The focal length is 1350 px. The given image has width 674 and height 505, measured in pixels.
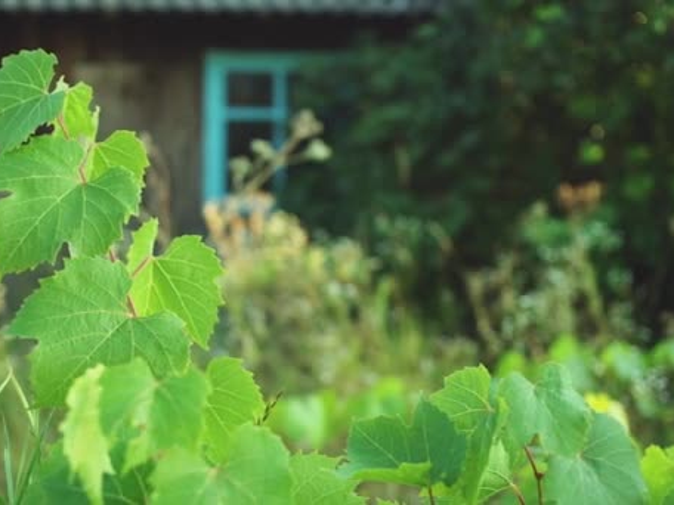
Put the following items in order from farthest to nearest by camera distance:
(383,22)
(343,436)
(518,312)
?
1. (383,22)
2. (518,312)
3. (343,436)

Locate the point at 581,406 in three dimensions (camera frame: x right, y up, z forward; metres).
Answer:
(0.18, -0.11, 0.99)

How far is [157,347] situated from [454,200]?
7.21 meters

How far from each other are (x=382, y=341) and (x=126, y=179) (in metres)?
4.57

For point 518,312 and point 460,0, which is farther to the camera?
point 460,0

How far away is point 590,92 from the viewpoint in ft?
22.8

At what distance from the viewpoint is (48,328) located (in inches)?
37.8

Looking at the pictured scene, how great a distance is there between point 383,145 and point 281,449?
797cm

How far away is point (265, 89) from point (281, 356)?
4.79 metres

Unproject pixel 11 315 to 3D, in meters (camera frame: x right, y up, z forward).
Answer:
(-1.68, -0.32, 6.95)

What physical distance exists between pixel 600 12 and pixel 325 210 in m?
2.75

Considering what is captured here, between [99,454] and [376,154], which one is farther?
[376,154]

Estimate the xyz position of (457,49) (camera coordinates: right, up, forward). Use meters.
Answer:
(0.76, 1.29, 8.62)

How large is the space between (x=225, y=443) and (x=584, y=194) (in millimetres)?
6366

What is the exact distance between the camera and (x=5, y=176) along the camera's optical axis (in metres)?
1.02

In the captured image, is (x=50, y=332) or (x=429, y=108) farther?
(x=429, y=108)

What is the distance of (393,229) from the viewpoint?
7421 millimetres

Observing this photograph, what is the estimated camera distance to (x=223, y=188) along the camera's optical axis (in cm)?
988

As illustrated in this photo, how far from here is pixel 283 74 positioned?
9.96 metres

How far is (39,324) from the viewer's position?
0.96m

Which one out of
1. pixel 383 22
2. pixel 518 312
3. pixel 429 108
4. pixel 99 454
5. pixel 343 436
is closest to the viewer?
pixel 99 454

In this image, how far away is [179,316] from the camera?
1032mm

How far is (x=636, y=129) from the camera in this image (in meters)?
6.96
